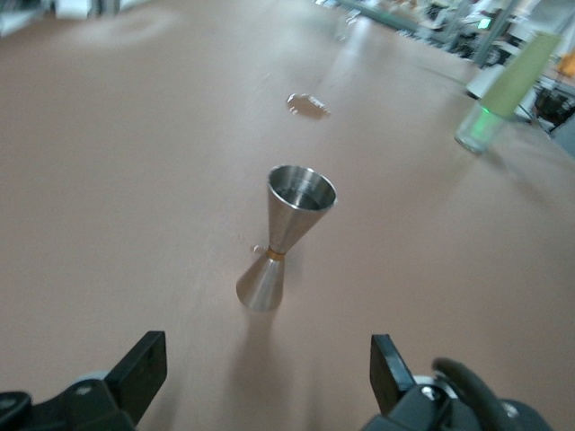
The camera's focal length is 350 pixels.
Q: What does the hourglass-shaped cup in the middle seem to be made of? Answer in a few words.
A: Shiny metal
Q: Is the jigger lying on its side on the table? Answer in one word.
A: Upright
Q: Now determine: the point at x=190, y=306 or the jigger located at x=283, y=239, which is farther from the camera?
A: The point at x=190, y=306
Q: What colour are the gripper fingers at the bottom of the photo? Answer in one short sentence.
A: The gripper fingers are black.
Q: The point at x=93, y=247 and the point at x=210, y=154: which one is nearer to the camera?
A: The point at x=93, y=247
